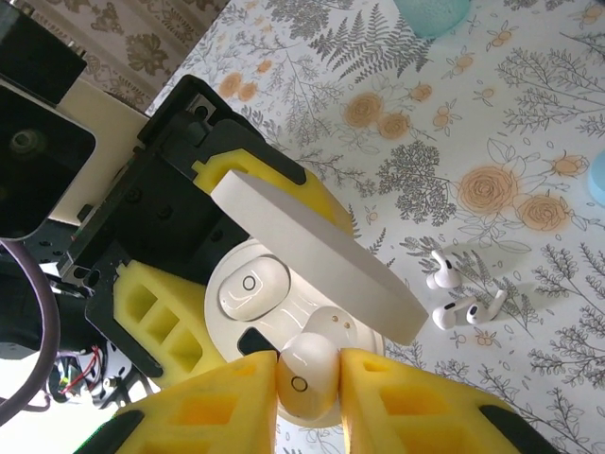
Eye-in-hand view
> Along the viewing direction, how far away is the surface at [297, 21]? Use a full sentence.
From the viewpoint of this photo, the surface at [297, 21] is 472 mm away.
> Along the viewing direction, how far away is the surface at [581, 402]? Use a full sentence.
From the viewpoint of this photo, the surface at [581, 402] is 213 mm away.
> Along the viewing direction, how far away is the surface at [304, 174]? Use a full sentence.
From the viewpoint of this photo, the surface at [304, 174] is 117 mm away.
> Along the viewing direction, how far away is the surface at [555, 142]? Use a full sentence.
From the viewpoint of this photo, the surface at [555, 142] is 269 mm away.
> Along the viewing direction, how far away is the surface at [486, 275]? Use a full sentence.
From the viewpoint of this photo, the surface at [486, 275] is 262 mm away.
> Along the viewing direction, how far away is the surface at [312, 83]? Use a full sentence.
From the viewpoint of this photo, the surface at [312, 83] is 418 mm away.
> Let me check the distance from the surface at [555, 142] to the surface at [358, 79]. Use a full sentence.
The 3D distance between the surface at [555, 142] and the surface at [358, 79] comes to 196 mm.
